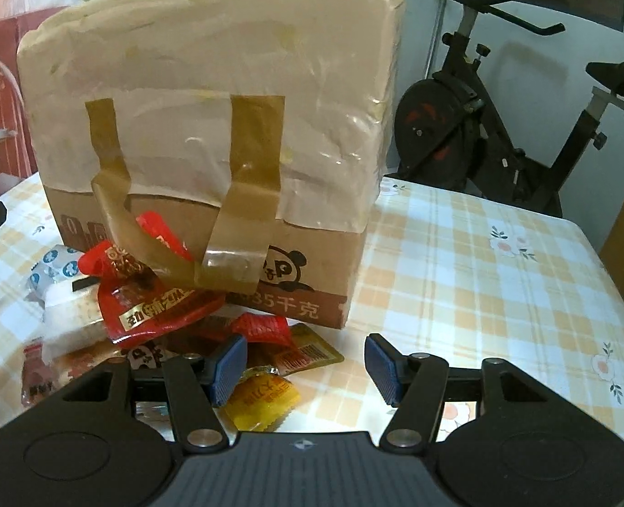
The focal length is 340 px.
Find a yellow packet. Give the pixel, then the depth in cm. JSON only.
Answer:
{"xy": [261, 398], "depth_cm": 18.0}

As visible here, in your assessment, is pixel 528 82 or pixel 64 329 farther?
pixel 528 82

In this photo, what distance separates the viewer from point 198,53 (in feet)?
0.464

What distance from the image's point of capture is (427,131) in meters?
1.276

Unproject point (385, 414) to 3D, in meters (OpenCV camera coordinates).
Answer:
(0.045, 0.098, 0.188)

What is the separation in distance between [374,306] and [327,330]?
0.151ft

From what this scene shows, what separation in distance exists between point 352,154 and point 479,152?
1210 millimetres

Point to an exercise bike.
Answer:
(511,138)

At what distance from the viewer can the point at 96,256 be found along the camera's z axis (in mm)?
167

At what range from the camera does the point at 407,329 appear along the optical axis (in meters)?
0.242

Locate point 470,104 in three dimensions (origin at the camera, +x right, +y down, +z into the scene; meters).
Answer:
(0.567, -0.535, 1.039)

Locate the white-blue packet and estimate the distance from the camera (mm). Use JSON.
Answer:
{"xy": [52, 270], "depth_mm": 231}

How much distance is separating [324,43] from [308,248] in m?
0.115

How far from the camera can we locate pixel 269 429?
176mm

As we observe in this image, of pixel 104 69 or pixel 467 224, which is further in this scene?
pixel 467 224

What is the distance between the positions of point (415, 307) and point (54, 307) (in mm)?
257

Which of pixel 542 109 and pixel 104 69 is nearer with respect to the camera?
pixel 104 69

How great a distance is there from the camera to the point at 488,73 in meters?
1.176

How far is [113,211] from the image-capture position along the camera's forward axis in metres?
0.169

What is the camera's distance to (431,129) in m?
1.253
